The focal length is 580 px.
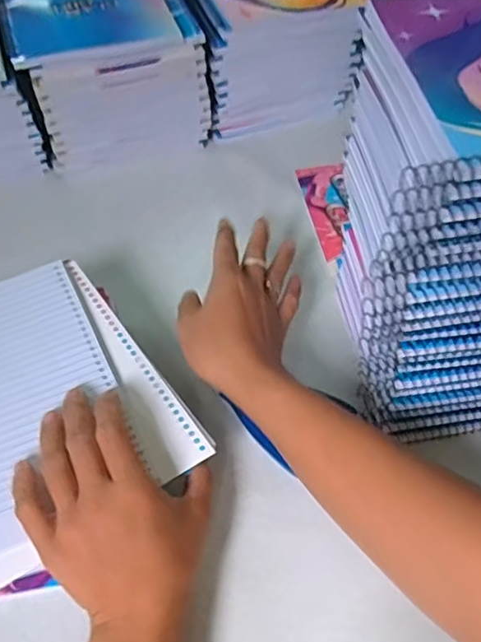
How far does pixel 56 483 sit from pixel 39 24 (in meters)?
0.427

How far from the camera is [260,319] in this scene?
0.397 m

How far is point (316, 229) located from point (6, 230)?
303mm

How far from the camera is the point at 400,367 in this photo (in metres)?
0.365

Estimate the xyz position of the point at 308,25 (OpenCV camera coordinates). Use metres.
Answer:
(0.066, -0.277, 0.569)

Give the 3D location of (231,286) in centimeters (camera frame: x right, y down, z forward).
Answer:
(-0.6, -2.2, 39.7)

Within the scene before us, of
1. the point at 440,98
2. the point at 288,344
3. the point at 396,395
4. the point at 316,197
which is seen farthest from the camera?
the point at 316,197

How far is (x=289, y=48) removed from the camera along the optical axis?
580 millimetres

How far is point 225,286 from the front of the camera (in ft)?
1.302

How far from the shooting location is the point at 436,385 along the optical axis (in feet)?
1.248

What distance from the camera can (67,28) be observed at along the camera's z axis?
550 mm

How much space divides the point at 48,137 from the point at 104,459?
362 millimetres

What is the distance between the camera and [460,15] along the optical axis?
331mm

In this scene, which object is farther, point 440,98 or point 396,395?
point 396,395

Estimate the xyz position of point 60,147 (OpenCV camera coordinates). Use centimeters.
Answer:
(-17.1, -16.4, 58.2)

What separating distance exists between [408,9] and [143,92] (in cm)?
30.4

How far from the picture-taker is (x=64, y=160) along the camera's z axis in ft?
1.948

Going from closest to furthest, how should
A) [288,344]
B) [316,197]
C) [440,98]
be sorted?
1. [440,98]
2. [288,344]
3. [316,197]

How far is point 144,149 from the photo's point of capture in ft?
1.996

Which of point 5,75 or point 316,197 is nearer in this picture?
point 5,75

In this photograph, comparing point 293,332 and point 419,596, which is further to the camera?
point 293,332

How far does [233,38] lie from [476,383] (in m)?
0.390

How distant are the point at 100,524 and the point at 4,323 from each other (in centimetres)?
18.2
